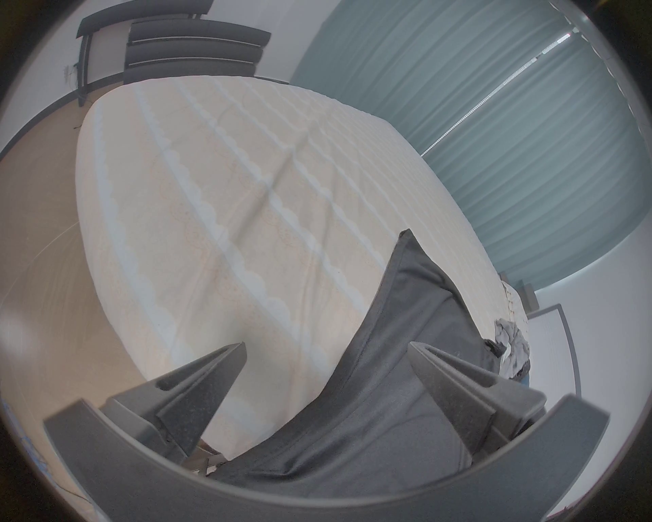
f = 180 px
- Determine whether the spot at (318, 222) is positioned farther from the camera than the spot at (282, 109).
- No
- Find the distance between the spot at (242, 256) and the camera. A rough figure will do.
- 14 centimeters
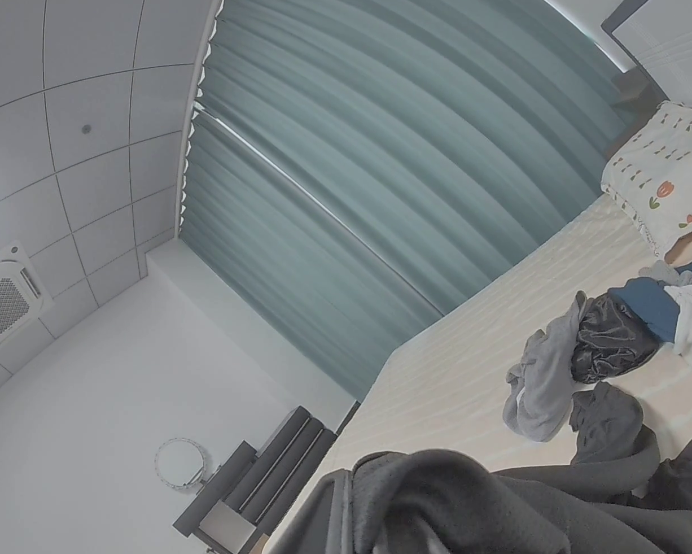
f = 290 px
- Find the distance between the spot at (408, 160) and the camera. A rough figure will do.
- 160 centimeters
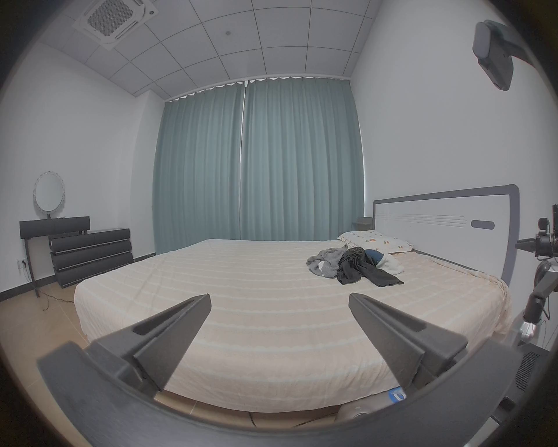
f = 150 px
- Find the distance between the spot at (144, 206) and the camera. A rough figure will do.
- 195 centimeters
